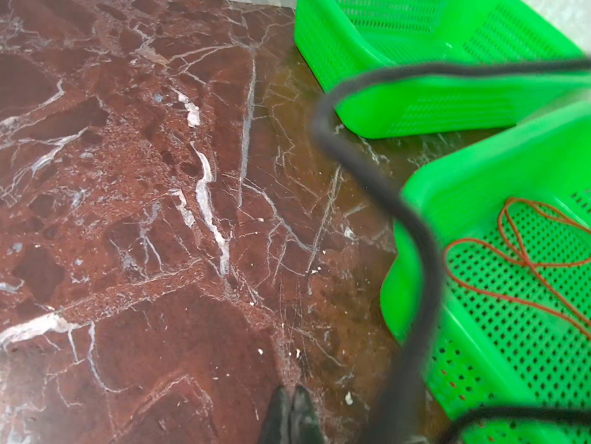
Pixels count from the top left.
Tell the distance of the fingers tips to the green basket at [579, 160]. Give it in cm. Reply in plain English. From the fingertips, the distance to the green basket at [579, 160] comes to 43.2 cm.
